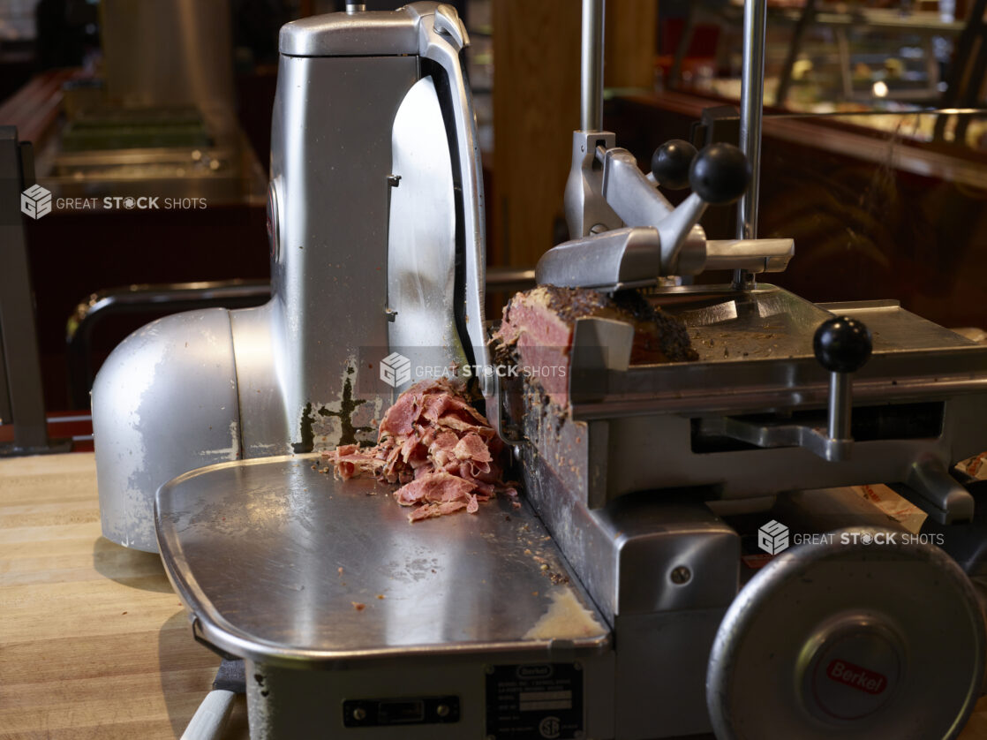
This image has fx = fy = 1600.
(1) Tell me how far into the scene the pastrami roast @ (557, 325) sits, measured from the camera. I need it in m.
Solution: around 1.143 m
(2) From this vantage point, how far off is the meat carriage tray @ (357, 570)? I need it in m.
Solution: around 1.206 m
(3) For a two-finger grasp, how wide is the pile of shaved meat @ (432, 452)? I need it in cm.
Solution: around 14.8 cm
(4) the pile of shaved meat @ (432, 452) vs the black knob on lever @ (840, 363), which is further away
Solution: the pile of shaved meat
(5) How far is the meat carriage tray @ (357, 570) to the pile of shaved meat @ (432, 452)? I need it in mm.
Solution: around 171 mm
